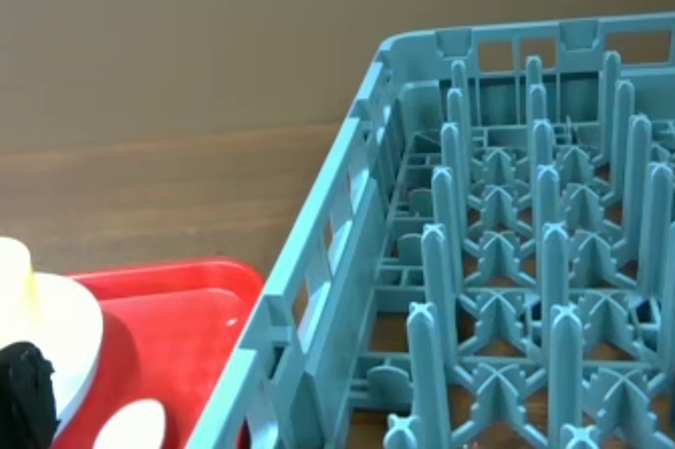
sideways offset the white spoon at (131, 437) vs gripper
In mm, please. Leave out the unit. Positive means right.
-113

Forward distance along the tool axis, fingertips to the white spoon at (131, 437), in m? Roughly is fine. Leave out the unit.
0.16

